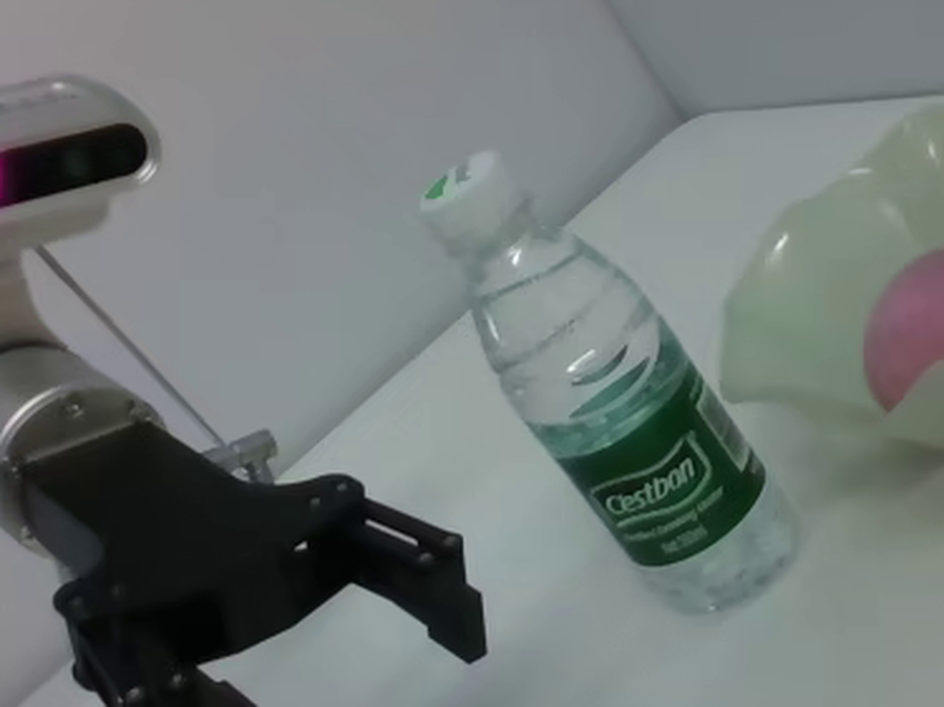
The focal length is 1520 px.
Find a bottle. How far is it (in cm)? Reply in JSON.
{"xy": [595, 373], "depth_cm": 50.0}
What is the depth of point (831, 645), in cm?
49.3
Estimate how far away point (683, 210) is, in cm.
88.7
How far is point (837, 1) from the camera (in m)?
0.80
